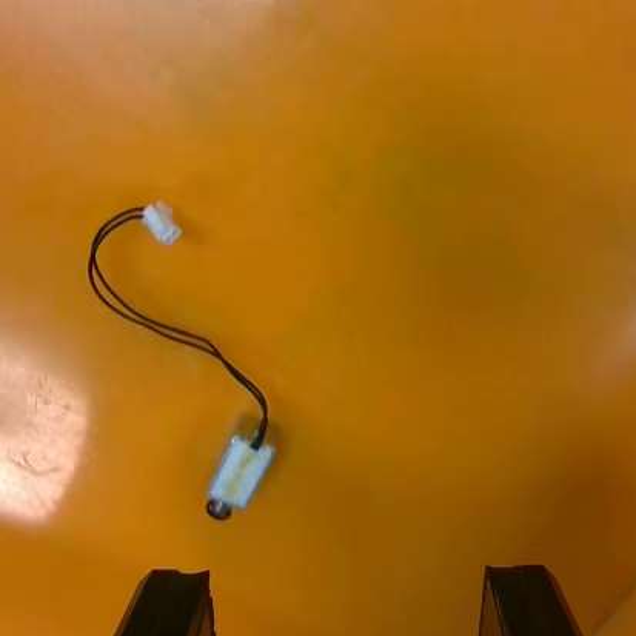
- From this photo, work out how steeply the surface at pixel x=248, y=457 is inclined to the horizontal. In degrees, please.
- 3°
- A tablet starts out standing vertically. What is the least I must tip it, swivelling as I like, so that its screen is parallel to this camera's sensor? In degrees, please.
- 69°
